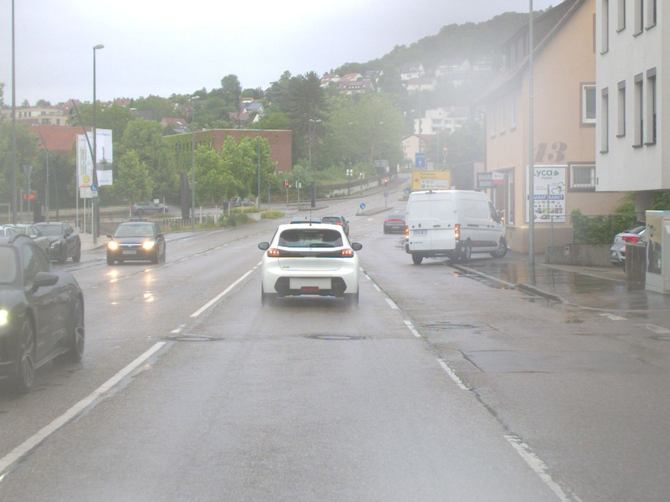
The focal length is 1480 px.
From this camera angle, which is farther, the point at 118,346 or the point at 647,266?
the point at 647,266

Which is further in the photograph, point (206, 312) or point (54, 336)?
point (206, 312)

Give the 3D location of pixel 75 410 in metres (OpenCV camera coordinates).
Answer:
(-2.06, 1.26, 11.73)

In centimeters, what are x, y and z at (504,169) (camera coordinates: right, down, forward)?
(742, -357, 6484)

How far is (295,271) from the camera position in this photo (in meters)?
24.6

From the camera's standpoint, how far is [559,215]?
57.4 meters

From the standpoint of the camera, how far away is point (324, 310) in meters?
24.7

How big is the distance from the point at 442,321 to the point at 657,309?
15.1 ft

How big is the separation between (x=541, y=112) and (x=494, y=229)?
735cm

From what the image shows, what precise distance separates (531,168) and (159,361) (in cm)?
4386

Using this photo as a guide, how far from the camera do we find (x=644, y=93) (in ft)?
125

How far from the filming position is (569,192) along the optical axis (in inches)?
2257

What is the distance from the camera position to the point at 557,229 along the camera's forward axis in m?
57.5

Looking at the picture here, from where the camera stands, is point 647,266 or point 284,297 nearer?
point 284,297

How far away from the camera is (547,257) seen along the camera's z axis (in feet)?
155

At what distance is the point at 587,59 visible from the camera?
5720 centimetres

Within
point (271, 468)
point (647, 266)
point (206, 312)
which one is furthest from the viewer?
point (647, 266)

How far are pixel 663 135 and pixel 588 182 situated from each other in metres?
21.5

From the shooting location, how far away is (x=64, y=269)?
13.0 meters

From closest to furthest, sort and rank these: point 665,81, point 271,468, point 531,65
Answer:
point 271,468, point 665,81, point 531,65

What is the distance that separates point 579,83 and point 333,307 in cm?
3461

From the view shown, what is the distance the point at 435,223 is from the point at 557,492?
1653 inches

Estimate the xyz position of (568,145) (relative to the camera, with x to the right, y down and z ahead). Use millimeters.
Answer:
(9068, -4091, 57333)
